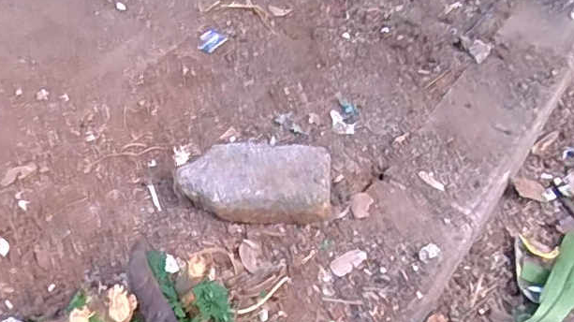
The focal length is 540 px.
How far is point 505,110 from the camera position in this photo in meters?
0.89

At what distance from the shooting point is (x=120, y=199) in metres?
0.76

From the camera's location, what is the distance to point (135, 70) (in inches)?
39.27

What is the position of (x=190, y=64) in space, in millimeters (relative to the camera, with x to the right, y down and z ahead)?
(-183, -183, 1013)

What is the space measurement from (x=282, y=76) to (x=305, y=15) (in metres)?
0.20

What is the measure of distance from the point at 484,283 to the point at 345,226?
8.93 inches

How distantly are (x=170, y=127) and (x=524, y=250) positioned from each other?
0.58 metres

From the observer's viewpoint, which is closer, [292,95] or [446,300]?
[446,300]

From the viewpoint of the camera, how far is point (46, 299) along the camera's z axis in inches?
25.81

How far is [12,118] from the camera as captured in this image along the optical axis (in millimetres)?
898

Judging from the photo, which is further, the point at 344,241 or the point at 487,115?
the point at 487,115

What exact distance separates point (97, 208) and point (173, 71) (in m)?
0.36

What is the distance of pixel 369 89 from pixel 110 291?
58.9cm

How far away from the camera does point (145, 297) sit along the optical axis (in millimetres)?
522

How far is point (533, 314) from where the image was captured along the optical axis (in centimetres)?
74.4

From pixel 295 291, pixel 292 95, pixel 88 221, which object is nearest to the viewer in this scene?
pixel 295 291

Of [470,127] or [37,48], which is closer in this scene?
[470,127]

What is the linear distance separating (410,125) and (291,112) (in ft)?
0.64

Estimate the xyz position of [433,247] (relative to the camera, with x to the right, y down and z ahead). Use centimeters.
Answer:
(18.7, 11.1, 69.5)

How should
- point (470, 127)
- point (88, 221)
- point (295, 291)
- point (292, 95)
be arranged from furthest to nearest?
point (292, 95) > point (470, 127) > point (88, 221) > point (295, 291)

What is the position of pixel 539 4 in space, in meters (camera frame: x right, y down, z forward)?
(0.509, -0.316, 1.126)

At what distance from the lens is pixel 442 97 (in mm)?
919

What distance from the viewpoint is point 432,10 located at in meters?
1.11
